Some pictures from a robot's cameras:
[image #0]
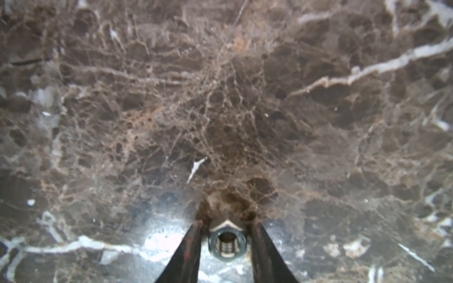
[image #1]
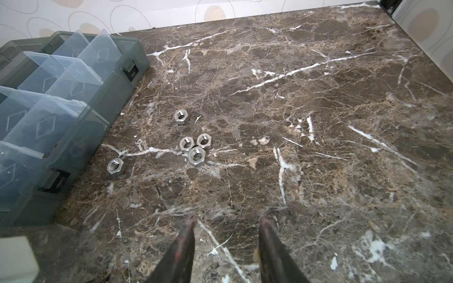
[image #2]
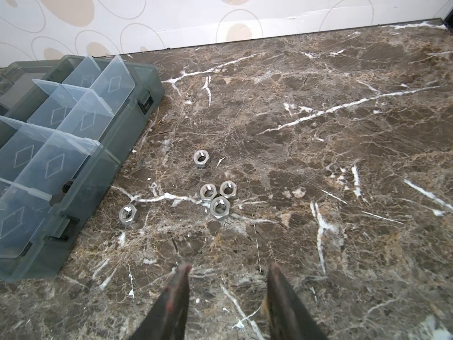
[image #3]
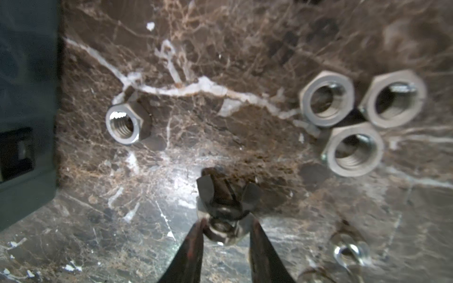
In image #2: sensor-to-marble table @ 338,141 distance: 26 cm
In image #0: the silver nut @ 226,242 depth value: 10 cm
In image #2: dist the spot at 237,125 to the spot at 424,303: 27 cm
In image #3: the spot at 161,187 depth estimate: 11 cm
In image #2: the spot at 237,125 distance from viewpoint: 29 cm
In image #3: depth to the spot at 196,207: 11 cm
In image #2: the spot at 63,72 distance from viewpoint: 35 cm
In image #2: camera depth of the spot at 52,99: 28 cm
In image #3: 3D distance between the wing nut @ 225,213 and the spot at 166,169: 5 cm
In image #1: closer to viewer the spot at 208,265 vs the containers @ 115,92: the spot at 208,265
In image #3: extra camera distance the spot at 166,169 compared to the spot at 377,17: 4 cm
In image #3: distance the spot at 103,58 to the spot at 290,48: 10 cm
